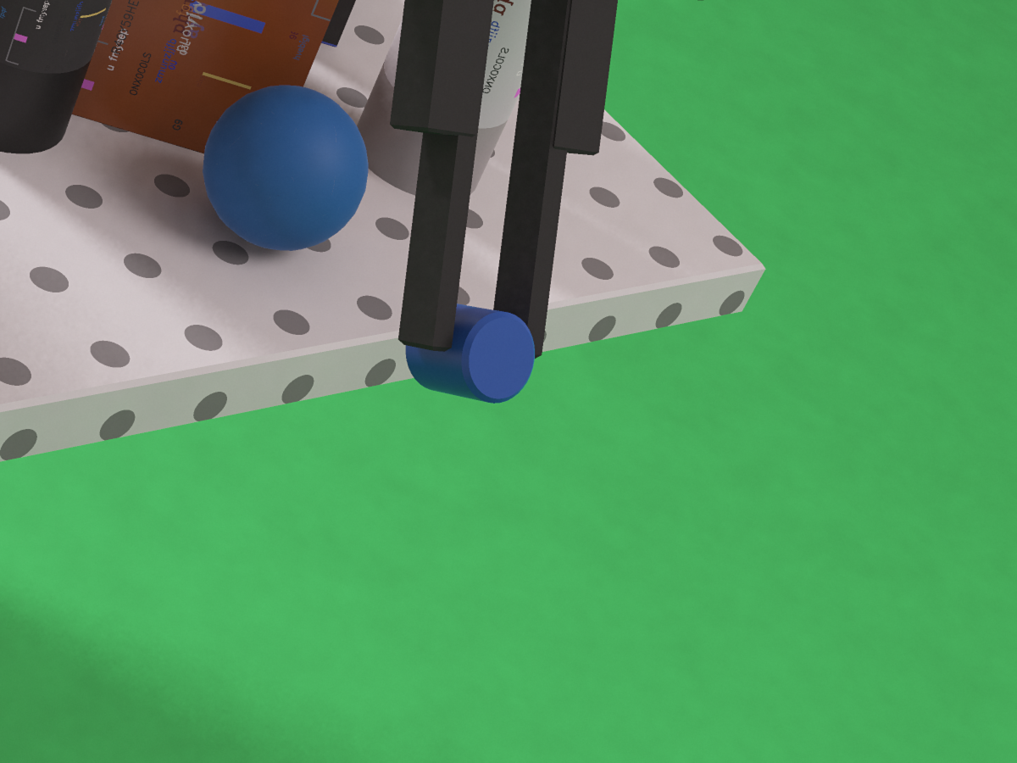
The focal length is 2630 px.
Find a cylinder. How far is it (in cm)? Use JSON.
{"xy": [478, 357], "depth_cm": 72.4}
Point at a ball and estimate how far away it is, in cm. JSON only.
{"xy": [285, 168], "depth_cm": 103.1}
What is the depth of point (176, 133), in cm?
110.4
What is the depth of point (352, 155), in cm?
104.6
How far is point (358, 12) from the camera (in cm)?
126.1
